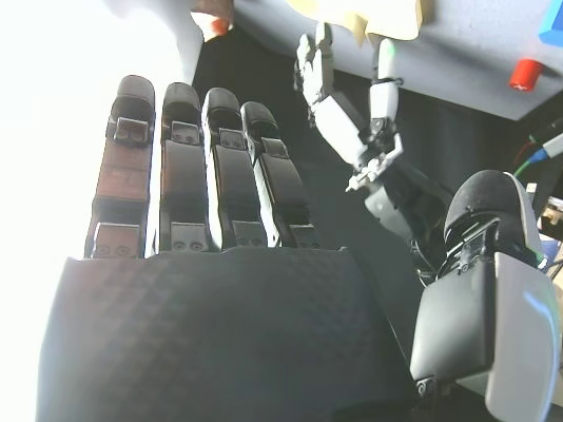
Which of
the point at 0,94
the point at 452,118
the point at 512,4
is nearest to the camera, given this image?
the point at 512,4

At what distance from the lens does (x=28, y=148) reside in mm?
465

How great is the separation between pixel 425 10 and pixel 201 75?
0.442 m

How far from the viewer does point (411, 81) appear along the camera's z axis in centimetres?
64.9

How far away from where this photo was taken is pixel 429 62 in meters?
0.524

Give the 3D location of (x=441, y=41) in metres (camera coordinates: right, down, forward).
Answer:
(0.213, -0.227, 0.441)

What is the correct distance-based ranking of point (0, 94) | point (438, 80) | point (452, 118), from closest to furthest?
1. point (0, 94)
2. point (438, 80)
3. point (452, 118)

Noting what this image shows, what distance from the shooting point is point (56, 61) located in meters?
0.458

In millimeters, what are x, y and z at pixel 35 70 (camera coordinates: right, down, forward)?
(-315, -181, 443)

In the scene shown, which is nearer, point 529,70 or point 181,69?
point 529,70

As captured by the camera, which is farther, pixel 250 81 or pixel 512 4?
pixel 250 81

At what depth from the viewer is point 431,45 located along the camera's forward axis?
0.462 meters

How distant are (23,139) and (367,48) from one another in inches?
21.05

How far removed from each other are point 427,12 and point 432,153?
484mm

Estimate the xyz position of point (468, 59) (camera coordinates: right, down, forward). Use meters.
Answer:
(0.264, -0.215, 0.461)

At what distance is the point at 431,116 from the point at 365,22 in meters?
0.440

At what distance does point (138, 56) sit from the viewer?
0.544 m

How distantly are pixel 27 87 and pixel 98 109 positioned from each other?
0.095 meters

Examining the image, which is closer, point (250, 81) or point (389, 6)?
point (389, 6)

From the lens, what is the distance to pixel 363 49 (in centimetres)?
58.7

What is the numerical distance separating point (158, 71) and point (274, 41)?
27.2 cm

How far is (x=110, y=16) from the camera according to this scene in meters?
0.488

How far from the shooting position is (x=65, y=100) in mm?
484
